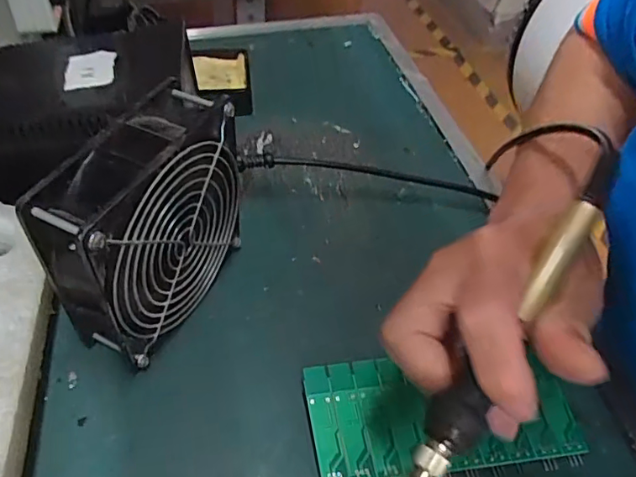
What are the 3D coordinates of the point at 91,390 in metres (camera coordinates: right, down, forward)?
(-0.129, 0.087, 0.275)

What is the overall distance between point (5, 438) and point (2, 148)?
0.611ft

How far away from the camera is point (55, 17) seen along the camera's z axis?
45.2 centimetres

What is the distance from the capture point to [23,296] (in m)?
0.255

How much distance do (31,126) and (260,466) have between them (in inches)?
9.69

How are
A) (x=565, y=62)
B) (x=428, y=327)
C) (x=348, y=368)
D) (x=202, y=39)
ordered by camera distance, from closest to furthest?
1. (x=428, y=327)
2. (x=348, y=368)
3. (x=565, y=62)
4. (x=202, y=39)

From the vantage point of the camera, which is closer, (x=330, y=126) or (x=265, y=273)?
(x=265, y=273)

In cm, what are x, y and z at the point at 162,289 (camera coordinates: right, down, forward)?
(-8.6, 2.8, 27.2)

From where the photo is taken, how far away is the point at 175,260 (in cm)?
27.3

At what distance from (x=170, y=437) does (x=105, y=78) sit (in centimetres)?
22.6

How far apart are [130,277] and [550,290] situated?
18.4 cm

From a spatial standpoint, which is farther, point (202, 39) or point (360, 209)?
point (202, 39)

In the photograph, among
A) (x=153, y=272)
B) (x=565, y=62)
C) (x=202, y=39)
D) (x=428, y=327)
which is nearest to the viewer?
(x=428, y=327)

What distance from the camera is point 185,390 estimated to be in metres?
0.281

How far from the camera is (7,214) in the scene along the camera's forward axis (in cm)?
29.2

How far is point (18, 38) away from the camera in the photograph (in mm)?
453

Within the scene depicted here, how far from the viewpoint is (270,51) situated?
0.547m

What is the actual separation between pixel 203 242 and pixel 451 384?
0.157 m

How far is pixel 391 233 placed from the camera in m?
0.380

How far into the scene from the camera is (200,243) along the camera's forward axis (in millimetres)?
290

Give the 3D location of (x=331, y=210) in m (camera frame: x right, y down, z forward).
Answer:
(0.008, -0.020, 0.390)

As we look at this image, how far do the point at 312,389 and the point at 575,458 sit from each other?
13.9 centimetres

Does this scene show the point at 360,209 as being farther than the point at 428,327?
Yes
